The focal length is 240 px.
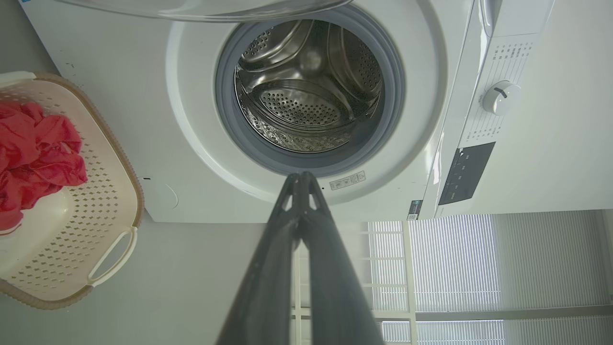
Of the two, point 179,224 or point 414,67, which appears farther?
point 179,224

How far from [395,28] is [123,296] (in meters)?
0.85

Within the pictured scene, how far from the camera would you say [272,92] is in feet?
2.71

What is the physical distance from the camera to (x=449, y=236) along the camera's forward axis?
68.45 inches

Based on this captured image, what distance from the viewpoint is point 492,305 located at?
1.61m

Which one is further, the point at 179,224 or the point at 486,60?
the point at 179,224

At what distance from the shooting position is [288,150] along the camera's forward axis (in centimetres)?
56.1

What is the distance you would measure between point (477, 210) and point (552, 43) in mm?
385

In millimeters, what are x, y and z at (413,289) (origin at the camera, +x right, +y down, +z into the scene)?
(812, 915, 1713)

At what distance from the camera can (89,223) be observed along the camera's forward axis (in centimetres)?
44.7

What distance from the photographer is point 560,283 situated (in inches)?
59.00

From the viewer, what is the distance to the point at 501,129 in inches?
17.82

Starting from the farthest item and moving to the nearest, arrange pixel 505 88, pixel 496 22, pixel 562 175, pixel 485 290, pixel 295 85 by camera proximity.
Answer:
pixel 485 290, pixel 295 85, pixel 562 175, pixel 505 88, pixel 496 22

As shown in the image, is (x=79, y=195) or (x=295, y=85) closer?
(x=79, y=195)

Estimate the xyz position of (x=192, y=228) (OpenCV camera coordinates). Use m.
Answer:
(-0.425, 0.240, 0.897)

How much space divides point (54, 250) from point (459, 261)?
213.4 centimetres

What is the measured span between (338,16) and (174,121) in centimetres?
35.6

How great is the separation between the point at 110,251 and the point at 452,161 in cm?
67.6

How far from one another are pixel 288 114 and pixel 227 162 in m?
0.38

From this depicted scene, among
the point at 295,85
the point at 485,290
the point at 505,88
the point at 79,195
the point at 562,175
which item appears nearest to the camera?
the point at 505,88

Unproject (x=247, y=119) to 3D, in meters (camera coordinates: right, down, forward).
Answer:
(-0.117, -0.096, 0.489)

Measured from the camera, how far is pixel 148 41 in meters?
0.38

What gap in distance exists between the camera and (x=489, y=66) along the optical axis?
0.38 meters
